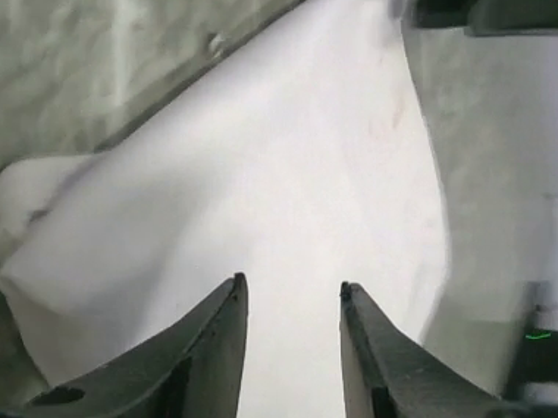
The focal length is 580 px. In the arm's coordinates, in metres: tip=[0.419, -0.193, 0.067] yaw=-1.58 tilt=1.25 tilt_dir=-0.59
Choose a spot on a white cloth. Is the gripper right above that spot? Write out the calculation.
White cloth: pixel (285, 173)
Going straight down, the gripper lands at: (171, 285)
Gap right in the image ≈ 0.054 m
Gap up in the image ≈ 0.039 m
Image right, in the arm's axes = (cos(yaw), sin(yaw)) = (cos(-1.58), sin(-1.58)) = (-0.009, -1.000)
Image up, in the arm's axes = (-sin(yaw), cos(yaw)) = (1.000, -0.009)
Move = gap right × image right + gap up × image up = 0.054 × (-0.009, -1.000) + 0.039 × (1.000, -0.009) = (0.039, -0.054) m
Goal = tip + move = (0.419, -0.193) + (0.039, -0.054) = (0.458, -0.247) m
Distance to move = √(0.039² + (-0.054)²) = 0.067 m
Lined up (within 0.02 m)? 0.067 ≥ 0.02, so no
